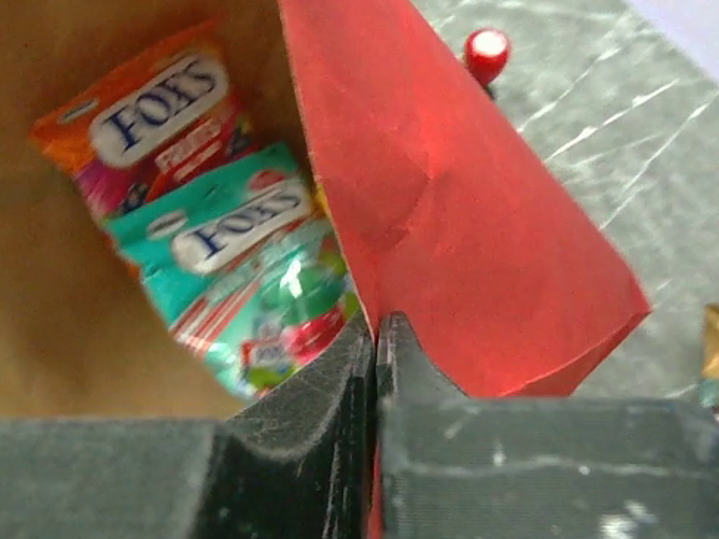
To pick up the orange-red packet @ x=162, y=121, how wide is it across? To grasp the orange-red packet @ x=162, y=121, the gripper must open about 6.9 cm.
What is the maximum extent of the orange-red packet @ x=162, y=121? From one end to the other, the orange-red packet @ x=162, y=121 is roughly 10.0 cm.
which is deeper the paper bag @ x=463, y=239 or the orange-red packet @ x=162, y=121 Between the orange-red packet @ x=162, y=121 and the paper bag @ x=463, y=239, the one that lies farther from the camera is the orange-red packet.
